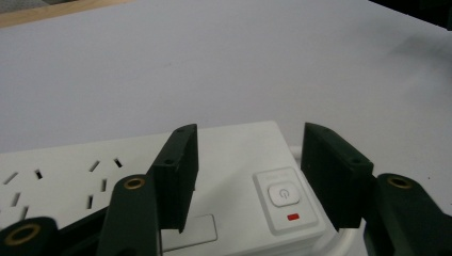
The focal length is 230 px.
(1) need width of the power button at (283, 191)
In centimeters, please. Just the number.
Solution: 1.7
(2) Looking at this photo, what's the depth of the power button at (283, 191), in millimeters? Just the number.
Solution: 138
